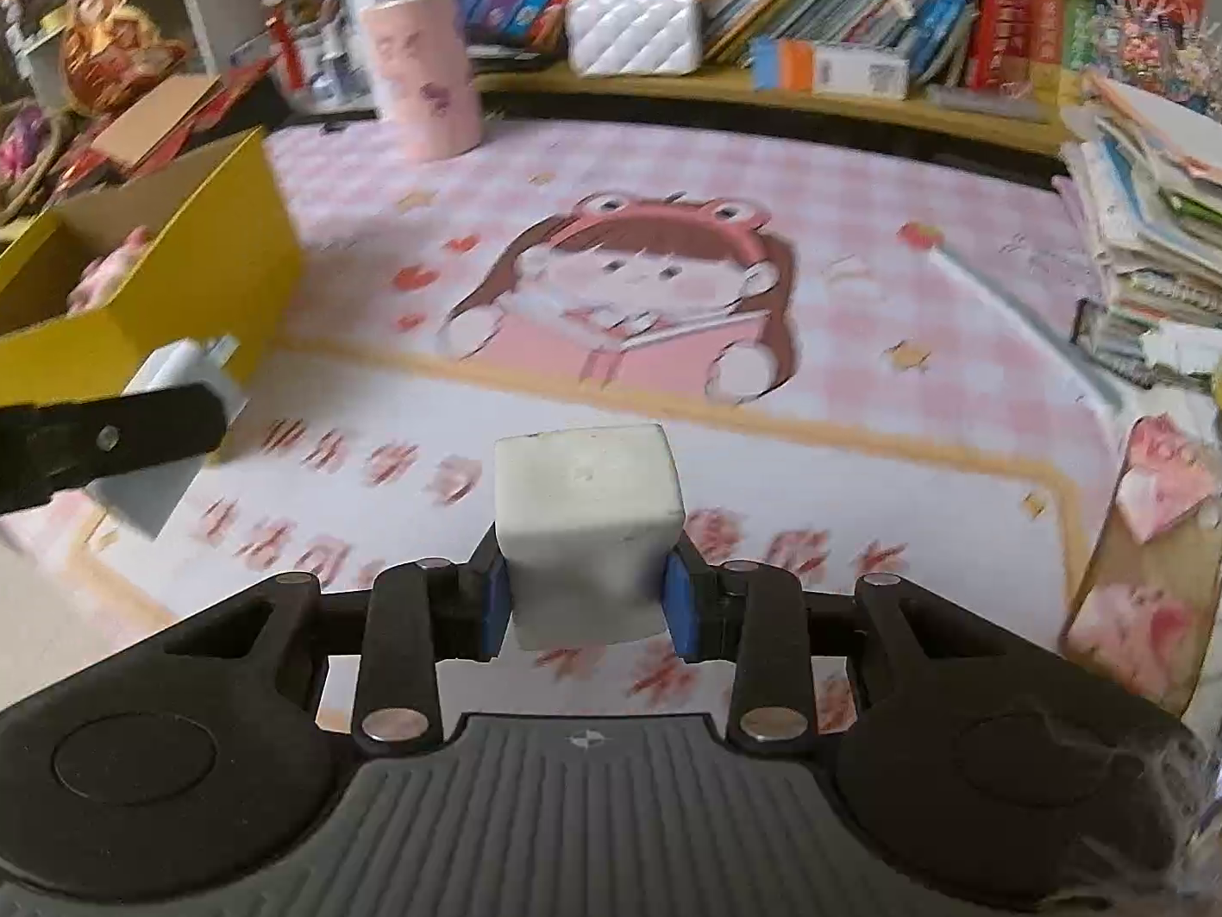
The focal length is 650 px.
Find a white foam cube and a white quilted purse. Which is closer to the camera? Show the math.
White foam cube: pixel (589, 505), depth ≈ 11.7 cm
White quilted purse: pixel (617, 31), depth ≈ 56.2 cm
Comparison: 11.7 < 56.2
Answer: white foam cube
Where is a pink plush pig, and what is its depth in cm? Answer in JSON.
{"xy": [100, 279], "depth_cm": 36.9}
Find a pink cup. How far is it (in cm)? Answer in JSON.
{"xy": [431, 97], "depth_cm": 54.6}
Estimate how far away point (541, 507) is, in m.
0.118
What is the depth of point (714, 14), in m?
0.566
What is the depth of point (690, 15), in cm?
53.6
